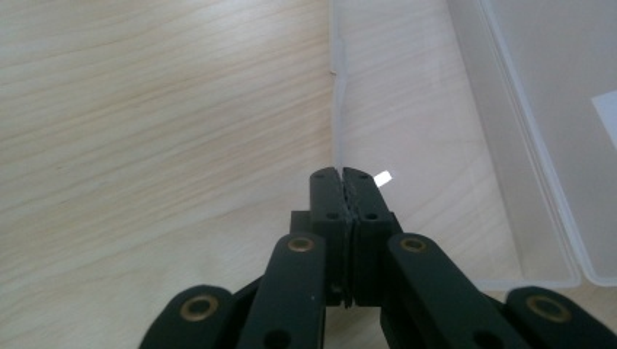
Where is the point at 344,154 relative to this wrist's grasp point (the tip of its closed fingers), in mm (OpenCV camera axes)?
(5, -15, 14)

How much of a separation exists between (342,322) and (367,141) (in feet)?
0.23

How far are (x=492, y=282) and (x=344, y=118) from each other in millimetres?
81

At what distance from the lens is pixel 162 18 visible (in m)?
0.15

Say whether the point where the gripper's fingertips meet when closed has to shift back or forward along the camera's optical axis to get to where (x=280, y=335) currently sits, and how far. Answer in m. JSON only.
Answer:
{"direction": "back", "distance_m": 0.065}

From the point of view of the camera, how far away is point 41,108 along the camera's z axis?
125 mm

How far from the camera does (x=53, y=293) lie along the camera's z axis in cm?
9.7

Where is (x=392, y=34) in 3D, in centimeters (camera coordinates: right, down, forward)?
(4.3, -7.3, 16.3)

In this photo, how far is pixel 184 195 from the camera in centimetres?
11.4

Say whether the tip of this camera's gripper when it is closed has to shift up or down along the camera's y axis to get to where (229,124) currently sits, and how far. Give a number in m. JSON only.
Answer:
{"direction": "up", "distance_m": 0.028}

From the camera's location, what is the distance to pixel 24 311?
0.307ft

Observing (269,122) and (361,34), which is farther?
(361,34)

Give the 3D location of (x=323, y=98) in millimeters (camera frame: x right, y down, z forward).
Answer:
(7, -34, 140)

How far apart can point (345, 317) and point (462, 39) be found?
0.16m

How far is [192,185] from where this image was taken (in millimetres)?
116

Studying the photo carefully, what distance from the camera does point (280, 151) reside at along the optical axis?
12.5 cm

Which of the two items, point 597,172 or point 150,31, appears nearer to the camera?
point 597,172

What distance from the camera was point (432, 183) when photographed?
0.12 metres

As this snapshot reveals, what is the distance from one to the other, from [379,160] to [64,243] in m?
0.12

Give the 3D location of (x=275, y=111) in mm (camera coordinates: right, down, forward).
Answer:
(-14, -27, 134)

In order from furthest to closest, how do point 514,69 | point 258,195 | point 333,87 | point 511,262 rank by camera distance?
point 514,69, point 333,87, point 258,195, point 511,262

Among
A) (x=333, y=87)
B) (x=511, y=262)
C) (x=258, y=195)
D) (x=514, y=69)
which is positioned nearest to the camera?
(x=511, y=262)

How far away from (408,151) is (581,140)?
0.247 feet

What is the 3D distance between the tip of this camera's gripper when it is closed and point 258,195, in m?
0.03

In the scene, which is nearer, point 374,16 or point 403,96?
point 403,96

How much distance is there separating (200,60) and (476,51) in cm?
14.2

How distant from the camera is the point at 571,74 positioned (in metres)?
0.17
